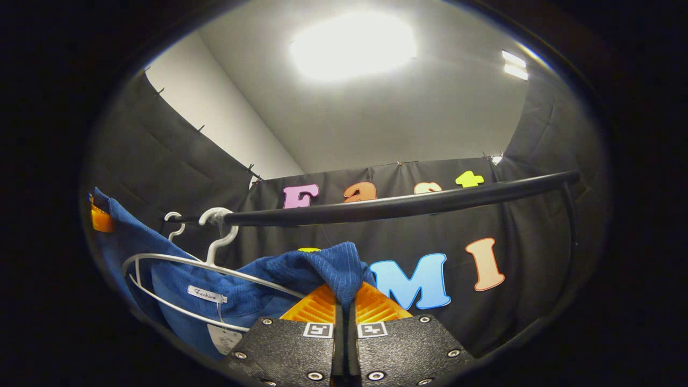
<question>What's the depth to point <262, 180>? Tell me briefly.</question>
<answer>Roughly 1270 mm.</answer>
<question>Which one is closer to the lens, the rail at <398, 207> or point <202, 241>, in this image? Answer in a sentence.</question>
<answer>The rail at <398, 207> is closest.</answer>
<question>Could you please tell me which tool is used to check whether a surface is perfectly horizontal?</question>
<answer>A spirit level</answer>
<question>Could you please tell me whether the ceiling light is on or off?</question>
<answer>On</answer>
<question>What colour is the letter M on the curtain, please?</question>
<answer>Light blue</answer>
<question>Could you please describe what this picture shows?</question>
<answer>A robotic gripper is holding part of a blue garment near white hangers on a black rail, with colourful letters on a dark curtain behind and a bright ceiling light above.</answer>
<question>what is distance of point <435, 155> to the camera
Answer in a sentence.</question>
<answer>The depth is 2484 mm.</answer>
